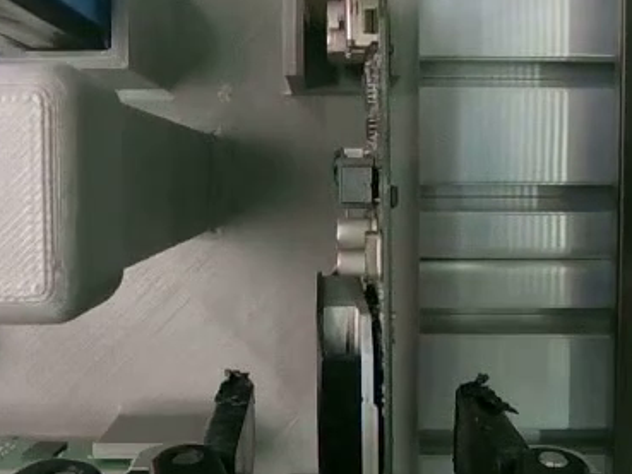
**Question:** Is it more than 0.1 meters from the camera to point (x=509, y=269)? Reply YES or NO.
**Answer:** YES.

